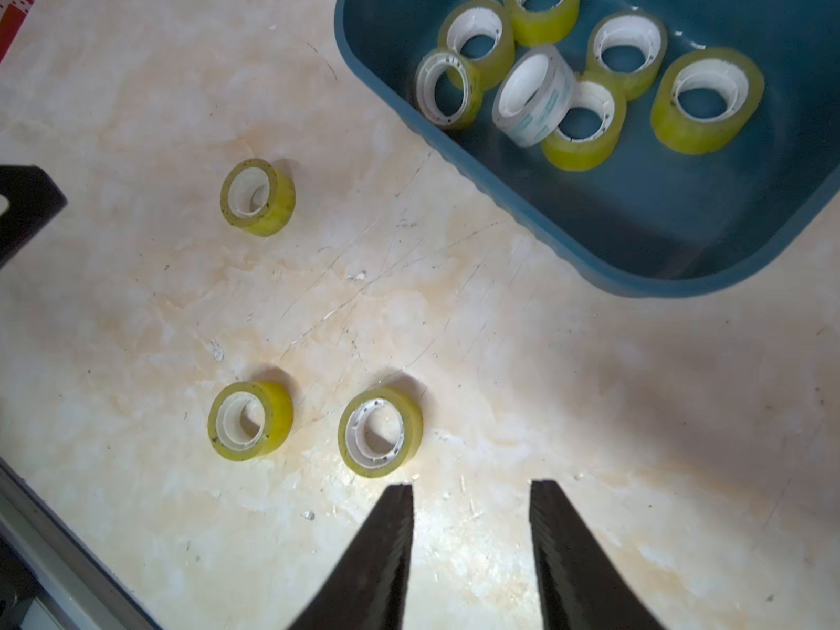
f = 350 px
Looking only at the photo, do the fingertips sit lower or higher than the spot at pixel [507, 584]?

higher

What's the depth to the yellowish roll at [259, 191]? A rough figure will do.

~27 centimetres

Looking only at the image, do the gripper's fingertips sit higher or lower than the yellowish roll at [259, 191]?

lower

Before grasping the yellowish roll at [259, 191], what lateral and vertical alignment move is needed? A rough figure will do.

16 centimetres to the left and 4 centimetres up

